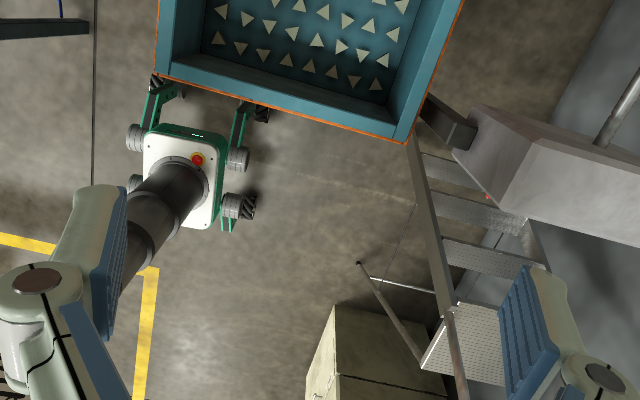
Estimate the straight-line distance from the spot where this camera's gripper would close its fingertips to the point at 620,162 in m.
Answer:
0.489

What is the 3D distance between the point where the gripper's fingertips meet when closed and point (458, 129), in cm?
52.0

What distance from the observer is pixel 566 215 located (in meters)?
0.478

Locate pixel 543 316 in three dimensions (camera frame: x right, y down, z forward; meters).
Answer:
(0.060, 0.031, 0.101)

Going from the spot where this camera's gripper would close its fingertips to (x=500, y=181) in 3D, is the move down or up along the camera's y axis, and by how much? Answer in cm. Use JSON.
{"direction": "up", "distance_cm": 4.2}

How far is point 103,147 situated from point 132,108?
0.228 meters

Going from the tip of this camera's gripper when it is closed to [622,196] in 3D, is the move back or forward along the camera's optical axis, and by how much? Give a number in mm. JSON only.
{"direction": "forward", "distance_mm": 340}

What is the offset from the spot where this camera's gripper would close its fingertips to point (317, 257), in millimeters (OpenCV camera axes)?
(-14, 259, 1702)

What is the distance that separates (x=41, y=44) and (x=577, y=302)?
207.0 centimetres

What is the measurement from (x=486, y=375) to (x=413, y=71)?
0.874 metres

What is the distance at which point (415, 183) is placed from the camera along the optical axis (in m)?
1.333

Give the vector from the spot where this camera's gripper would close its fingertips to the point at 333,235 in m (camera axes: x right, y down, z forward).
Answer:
(0.061, 0.148, 1.648)

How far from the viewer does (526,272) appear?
0.122 metres

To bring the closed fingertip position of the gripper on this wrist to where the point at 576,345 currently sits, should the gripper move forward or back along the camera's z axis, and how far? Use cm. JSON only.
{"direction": "back", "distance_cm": 3.2}

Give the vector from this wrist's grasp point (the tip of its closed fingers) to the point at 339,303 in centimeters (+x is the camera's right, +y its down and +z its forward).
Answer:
(9.8, 51.4, 182.4)

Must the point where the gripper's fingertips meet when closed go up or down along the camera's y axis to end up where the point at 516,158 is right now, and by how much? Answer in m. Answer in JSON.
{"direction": "up", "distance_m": 0.070}

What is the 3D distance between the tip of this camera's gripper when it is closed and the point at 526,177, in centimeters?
41.5

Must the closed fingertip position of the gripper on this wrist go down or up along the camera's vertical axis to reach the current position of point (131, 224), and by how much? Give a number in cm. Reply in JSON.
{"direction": "down", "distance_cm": 3.8}

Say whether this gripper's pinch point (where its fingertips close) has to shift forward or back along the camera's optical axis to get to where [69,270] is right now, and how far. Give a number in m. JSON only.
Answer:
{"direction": "back", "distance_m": 0.047}

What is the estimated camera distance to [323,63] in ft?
2.485
